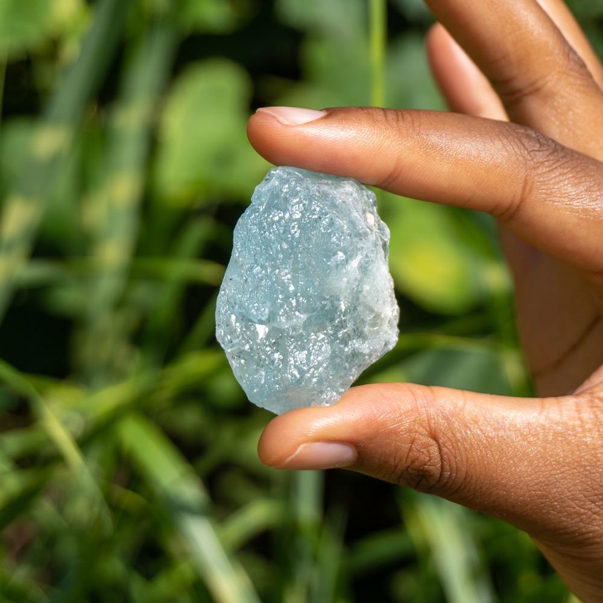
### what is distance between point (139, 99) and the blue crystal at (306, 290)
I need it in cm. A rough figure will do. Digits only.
16

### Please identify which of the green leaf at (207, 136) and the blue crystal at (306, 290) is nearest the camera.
blue crystal

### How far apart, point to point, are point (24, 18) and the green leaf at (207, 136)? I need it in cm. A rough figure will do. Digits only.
8

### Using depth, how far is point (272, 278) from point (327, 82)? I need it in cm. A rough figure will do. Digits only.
20

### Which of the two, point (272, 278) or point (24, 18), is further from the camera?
point (24, 18)

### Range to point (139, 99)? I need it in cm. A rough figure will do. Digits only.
35

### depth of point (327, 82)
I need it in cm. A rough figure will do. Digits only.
40

